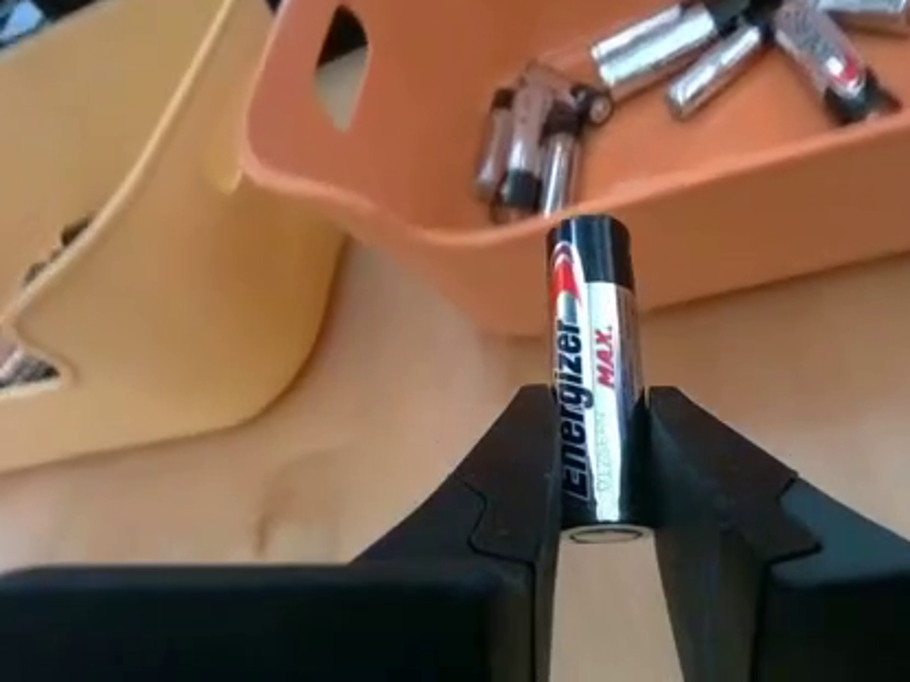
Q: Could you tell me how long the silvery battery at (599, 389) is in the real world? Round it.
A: ~5 cm.
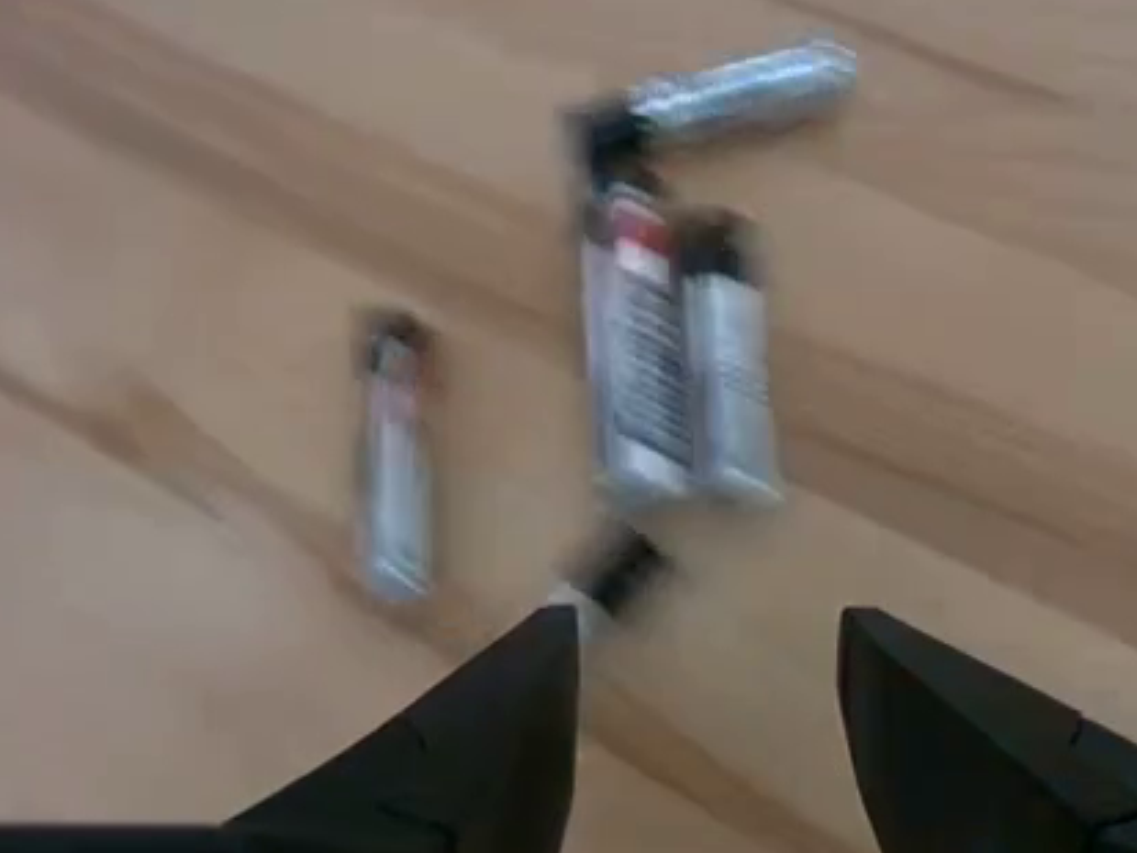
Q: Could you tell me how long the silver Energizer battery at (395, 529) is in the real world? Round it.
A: ~5 cm.
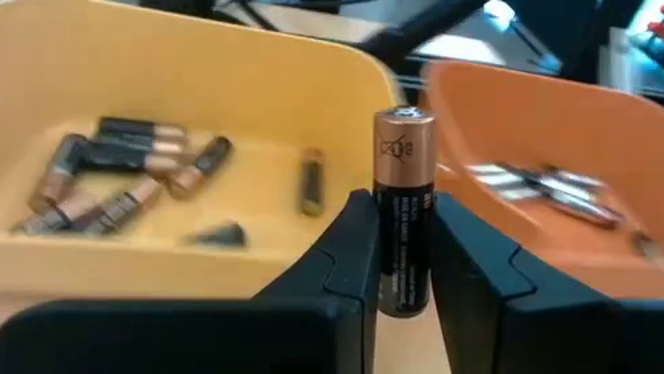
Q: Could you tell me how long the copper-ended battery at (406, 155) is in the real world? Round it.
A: ~5 cm.
